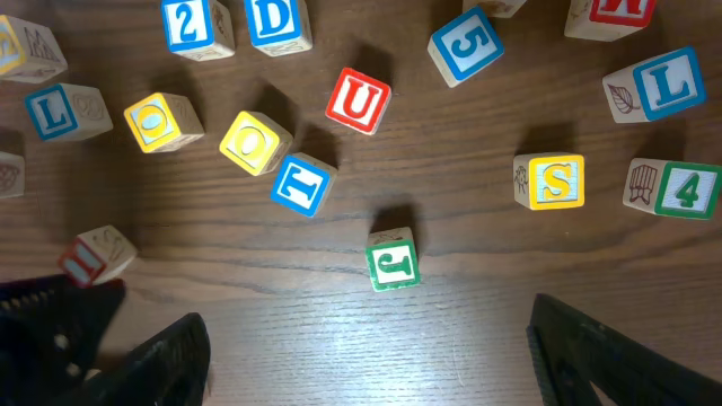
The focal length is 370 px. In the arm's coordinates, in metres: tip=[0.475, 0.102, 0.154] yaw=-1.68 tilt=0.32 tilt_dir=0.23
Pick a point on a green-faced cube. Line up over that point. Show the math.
Green-faced cube: pixel (392, 261)
Spot straight below the gripper: (384, 223)
Offset right in the image ≈ 0.007 m
Offset up in the image ≈ -0.017 m
Image right, in the arm's axes = (cos(yaw), sin(yaw)) = (cos(-1.68), sin(-1.68)) = (-0.109, -0.994)
Image up, in the arm's axes = (-sin(yaw), cos(yaw)) = (0.994, -0.109)
Move = offset right × image right + offset up × image up = 0.007 × (-0.109, -0.994) + (-0.017) × (0.994, -0.109) = (-0.018, -0.005) m
New position = tip + move = (0.475, 0.102) + (-0.018, -0.005) = (0.457, 0.097) m
Distance to move = √((-0.018)² + (-0.005)²) = 0.019 m
Lined up before moving (within 0.02 m)? 0.019 < 0.02, so yes
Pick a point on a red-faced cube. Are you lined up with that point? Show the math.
Red-faced cube: pixel (362, 95)
Spot straight below the gripper: (384, 223)
Offset right in the image ≈ -0.012 m
Offset up in the image ≈ 0.081 m
Image right, in the arm's axes = (cos(yaw), sin(yaw)) = (cos(-1.68), sin(-1.68)) = (-0.109, -0.994)
Image up, in the arm's axes = (-sin(yaw), cos(yaw)) = (0.994, -0.109)
Move = offset right × image right + offset up × image up = -0.012 × (-0.109, -0.994) + 0.081 × (0.994, -0.109) = (0.082, 0.003) m
New position = tip + move = (0.475, 0.102) + (0.082, 0.003) = (0.557, 0.105) m
Distance to move = √(0.082² + 0.003²) = 0.082 m
Lined up (within 0.02 m)? 0.082 ≥ 0.02, so no
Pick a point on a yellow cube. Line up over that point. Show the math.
Yellow cube: pixel (161, 117)
Spot straight below the gripper: (384, 223)
Offset right in the image ≈ -0.136 m
Offset up in the image ≈ 0.069 m
Image right, in the arm's axes = (cos(yaw), sin(yaw)) = (cos(-1.68), sin(-1.68)) = (-0.109, -0.994)
Image up, in the arm's axes = (-sin(yaw), cos(yaw)) = (0.994, -0.109)
Move = offset right × image right + offset up × image up = -0.136 × (-0.109, -0.994) + 0.069 × (0.994, -0.109) = (0.083, 0.128) m
New position = tip + move = (0.475, 0.102) + (0.083, 0.128) = (0.558, 0.230) m
Distance to move = √(0.083² + 0.128²) = 0.153 m
Lined up before moving (within 0.02 m)? 0.153 ≥ 0.02, so no
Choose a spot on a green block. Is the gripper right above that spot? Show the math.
Green block: pixel (690, 184)
Spot straight below the gripper: (384, 223)
Offset right in the image ≈ 0.168 m
Offset up in the image ≈ 0.033 m
Image right, in the arm's axes = (cos(yaw), sin(yaw)) = (cos(-1.68), sin(-1.68)) = (-0.109, -0.994)
Image up, in the arm's axes = (-sin(yaw), cos(yaw)) = (0.994, -0.109)
Move = offset right × image right + offset up × image up = 0.168 × (-0.109, -0.994) + 0.033 × (0.994, -0.109) = (0.014, -0.171) m
New position = tip + move = (0.475, 0.102) + (0.014, -0.171) = (0.489, -0.069) m
Distance to move = √(0.014² + (-0.171)²) = 0.172 m
Lined up (within 0.02 m)? 0.172 ≥ 0.02, so no
